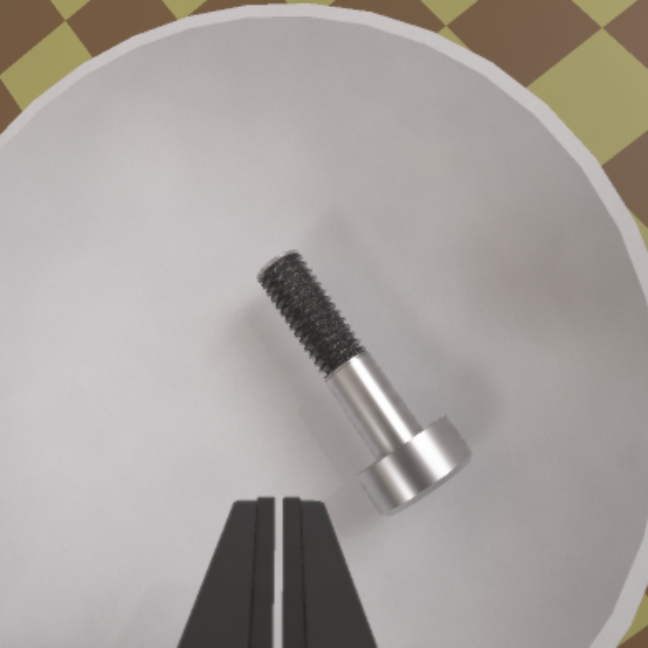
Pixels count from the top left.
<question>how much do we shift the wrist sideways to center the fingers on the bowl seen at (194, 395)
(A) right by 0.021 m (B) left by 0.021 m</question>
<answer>(B) left by 0.021 m</answer>
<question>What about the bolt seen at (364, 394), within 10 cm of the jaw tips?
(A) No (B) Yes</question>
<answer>(B) Yes</answer>
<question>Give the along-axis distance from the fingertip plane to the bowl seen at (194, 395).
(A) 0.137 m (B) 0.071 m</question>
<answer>(B) 0.071 m</answer>
